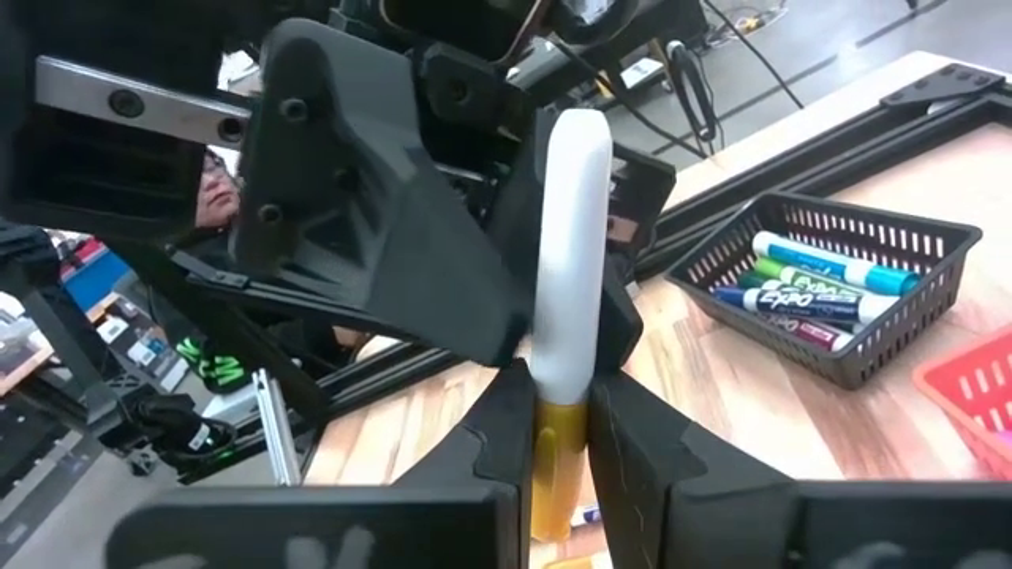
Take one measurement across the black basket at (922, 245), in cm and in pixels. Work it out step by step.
Physical size ≈ 15.0 cm
Edges: (734, 215), (934, 320)
Size in pixels = √((934 - 734)² + (320 - 215)²) = 226 px
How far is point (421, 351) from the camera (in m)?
0.609
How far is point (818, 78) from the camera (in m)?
2.347
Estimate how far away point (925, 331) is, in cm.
30.3
